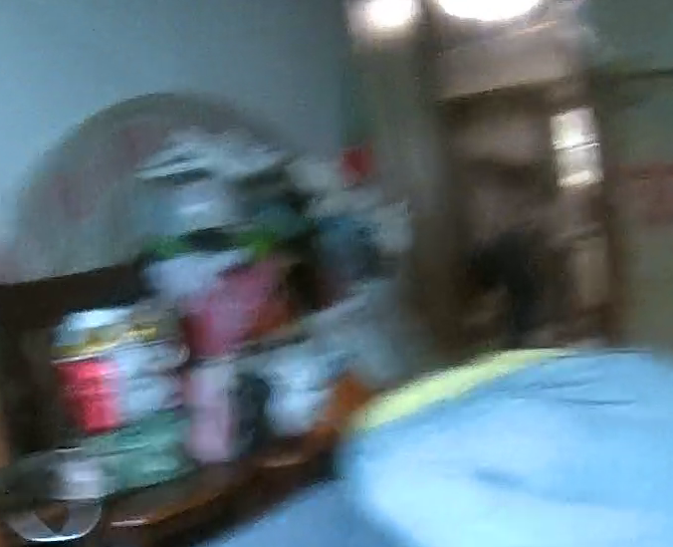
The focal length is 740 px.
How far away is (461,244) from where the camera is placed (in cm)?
271.7

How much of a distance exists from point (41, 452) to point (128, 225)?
664 millimetres

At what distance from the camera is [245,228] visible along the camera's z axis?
1.99 meters

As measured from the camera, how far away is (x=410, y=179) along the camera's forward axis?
8.131 feet

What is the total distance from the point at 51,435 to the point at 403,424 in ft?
3.08

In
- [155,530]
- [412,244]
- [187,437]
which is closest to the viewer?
[155,530]

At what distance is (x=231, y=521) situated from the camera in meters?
1.64

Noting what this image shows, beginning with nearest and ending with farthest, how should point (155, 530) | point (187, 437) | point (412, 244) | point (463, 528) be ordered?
point (463, 528) < point (155, 530) < point (187, 437) < point (412, 244)

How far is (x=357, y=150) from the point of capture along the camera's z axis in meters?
2.64

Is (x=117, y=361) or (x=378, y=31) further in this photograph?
(x=378, y=31)

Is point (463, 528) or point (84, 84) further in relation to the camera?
point (84, 84)

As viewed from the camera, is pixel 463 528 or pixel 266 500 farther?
pixel 266 500

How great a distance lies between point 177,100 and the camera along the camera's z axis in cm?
210.6

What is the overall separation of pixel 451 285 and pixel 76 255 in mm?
1296

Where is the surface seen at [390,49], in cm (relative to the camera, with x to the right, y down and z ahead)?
(18.9, -79.6, 254.5)

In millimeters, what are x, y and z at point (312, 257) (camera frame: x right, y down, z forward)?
(-71, -48, 2221)

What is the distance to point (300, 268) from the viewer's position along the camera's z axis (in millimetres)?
2163

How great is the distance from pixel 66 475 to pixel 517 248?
1.75 metres

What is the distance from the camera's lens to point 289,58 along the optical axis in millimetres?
2462

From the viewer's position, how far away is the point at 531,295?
2584 mm

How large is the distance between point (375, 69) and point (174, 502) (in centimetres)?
157.8

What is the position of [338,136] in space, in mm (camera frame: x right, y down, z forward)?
(11, -486, 2616)

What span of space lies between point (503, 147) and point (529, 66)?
31.9 centimetres
